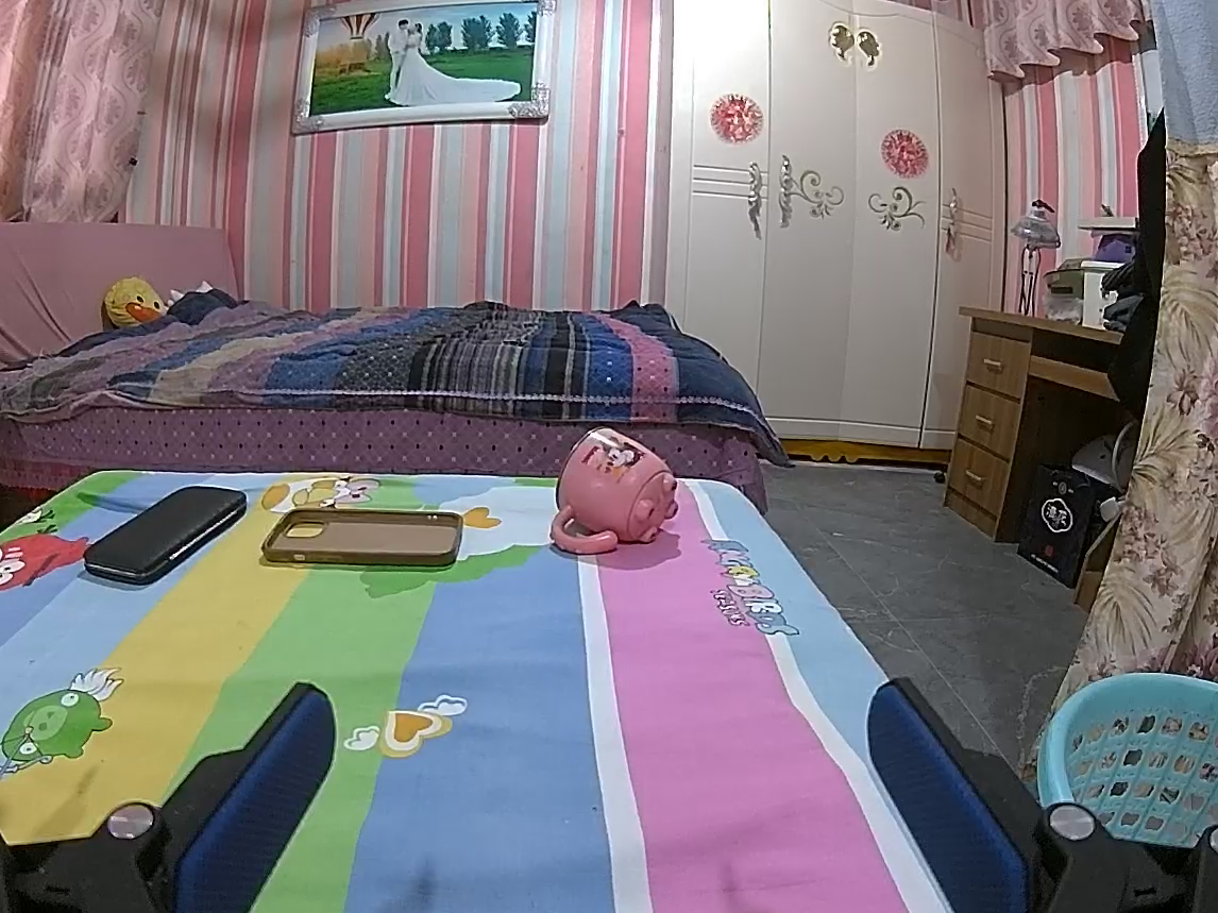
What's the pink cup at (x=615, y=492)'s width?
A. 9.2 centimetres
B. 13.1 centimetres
A

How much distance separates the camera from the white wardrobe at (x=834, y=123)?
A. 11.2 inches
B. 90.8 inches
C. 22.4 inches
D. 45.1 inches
B

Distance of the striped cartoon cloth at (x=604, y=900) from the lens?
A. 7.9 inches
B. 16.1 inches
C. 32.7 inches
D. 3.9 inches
A

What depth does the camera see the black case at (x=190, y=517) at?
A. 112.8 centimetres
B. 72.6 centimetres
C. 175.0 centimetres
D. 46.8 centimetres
D

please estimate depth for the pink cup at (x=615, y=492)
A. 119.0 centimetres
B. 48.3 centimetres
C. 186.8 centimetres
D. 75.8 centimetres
B

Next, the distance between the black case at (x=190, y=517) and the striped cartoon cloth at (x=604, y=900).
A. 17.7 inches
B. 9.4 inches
A

